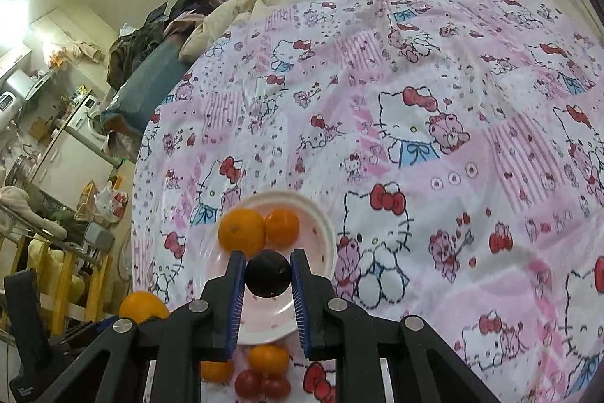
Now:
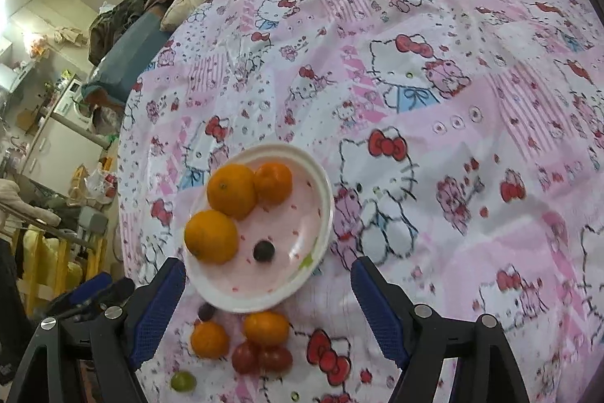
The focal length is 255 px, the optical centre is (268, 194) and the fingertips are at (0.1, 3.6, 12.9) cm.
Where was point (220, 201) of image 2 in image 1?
[230, 243]
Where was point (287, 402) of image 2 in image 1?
out of view
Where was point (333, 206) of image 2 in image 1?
[336, 254]
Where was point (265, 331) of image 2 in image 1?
[268, 361]
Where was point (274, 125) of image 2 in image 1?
[284, 172]
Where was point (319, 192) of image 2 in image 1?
[324, 239]
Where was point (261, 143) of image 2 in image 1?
[272, 189]
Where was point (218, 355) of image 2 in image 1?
[221, 380]
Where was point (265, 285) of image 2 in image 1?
[270, 321]
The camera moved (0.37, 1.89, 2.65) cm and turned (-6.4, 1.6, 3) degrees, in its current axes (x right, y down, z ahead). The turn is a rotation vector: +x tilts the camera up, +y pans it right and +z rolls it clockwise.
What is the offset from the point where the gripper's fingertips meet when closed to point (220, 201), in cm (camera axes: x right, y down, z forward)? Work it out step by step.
Match in image 1: (230, 243)
Lens distortion: small
Corrected for the turn = (230, 243) rotated by (6.4, -1.6, -3) degrees = (225, 216)
Disparity in y = 216 - 201 = 15 px
Pixels from centre = 216 - 194 = 22 px
Depth = (focal length * move down - pixels from centre * move ahead) / disparity = (255 * 1.89 - 22 * 2.65) / 15 = (481.95 - 58.3) / 15 = 423.65 / 15 = 28.2 cm
Right of the camera = (x - centre x) * depth / focal length = (220 - 268) * 28.2 / 255 = -5.3 cm
Down from the camera = (y - centre y) * depth / focal length = (201 - 194) * 28.2 / 255 = 0.8 cm
Offset = (right, down, depth) - fingertips = (-5.3, 0.8, 28.2) - (0.1, 3.6, 12.9) = (-5.4, -2.8, 15.3) cm
Between the fingers? no
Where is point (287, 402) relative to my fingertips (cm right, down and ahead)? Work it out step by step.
Match in image 1: out of view, so can't triangulate
Depth by eye ≈ 17.8 cm
Right of the camera ≈ 1.8 cm
Down from the camera ≈ 19.5 cm
Offset = (right, down, depth) - fingertips = (1.8, 19.5, 17.8) - (0.1, 3.6, 12.9) = (1.7, 15.9, 4.9) cm
Between the fingers? no
